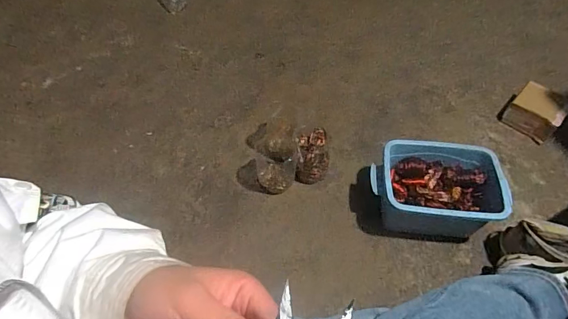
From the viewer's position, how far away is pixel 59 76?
1.388m

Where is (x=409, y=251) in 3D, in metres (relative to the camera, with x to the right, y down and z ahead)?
(0.299, 0.221, 0.868)

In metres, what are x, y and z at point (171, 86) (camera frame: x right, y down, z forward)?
(-0.411, -0.267, 1.330)

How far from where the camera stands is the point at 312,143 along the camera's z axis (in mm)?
951

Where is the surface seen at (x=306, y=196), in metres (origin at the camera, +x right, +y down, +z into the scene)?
(0.061, 0.099, 0.985)

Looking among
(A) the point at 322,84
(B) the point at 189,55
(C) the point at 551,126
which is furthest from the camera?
(B) the point at 189,55

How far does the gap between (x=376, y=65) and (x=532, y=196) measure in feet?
2.086

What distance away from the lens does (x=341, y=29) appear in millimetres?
1443

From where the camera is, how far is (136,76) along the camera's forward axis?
139.3cm

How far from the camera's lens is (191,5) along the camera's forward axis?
161.2cm

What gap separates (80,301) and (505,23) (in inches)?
60.66

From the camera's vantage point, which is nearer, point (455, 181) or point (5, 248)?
point (5, 248)

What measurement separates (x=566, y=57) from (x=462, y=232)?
0.751 metres

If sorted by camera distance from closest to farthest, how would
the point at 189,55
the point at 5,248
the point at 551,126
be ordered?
the point at 5,248
the point at 551,126
the point at 189,55

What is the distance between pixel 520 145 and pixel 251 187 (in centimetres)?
75.7

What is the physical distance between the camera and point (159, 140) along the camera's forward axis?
1157 millimetres

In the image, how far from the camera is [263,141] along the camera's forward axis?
107.9 centimetres

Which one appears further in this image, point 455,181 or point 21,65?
point 21,65

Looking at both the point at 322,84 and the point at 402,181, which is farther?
the point at 322,84

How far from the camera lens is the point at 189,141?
45.19 inches

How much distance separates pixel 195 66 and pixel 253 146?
0.494 m

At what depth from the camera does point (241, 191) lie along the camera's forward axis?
1.019 metres

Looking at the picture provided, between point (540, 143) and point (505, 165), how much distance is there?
12.1 cm
